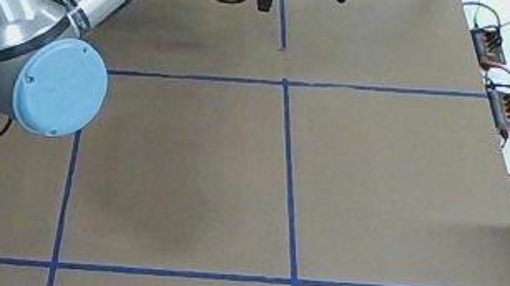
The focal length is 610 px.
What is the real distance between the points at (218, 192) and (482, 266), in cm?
45.5
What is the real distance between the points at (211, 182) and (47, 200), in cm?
29.6
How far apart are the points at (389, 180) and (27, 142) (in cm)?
67.1
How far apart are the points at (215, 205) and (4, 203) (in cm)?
37.3
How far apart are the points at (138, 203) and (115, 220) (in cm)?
5.1
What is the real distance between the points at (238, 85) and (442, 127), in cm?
39.8
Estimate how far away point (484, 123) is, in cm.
118.0
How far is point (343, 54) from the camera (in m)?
1.279
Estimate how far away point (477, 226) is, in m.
1.060
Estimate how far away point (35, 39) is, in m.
0.675
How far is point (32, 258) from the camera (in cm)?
102.9
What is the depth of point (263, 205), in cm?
108.4
